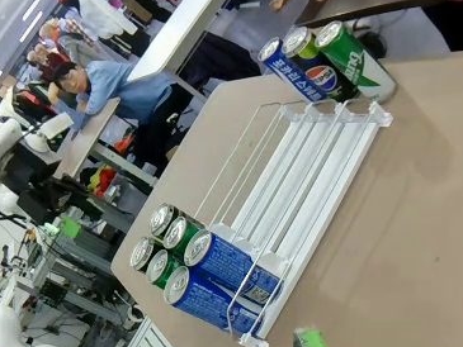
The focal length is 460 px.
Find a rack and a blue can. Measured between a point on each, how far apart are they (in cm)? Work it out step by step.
Rack: pixel (280, 203), depth: about 72.1 cm
Blue can: pixel (190, 293), depth: about 55.8 cm
Gap across the image: about 18.3 cm
Depth gap = 72.1 - 55.8 = 16.3 cm
Total distance = sqrt(gap across the image^2 + depth gap^2) = sqrt(18.3^2 + 16.3^2) = 24.5 cm
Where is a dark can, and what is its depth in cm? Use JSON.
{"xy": [301, 48], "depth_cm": 64.5}
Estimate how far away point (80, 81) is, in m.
2.767
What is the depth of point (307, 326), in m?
0.557
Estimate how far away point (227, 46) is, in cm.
277.2
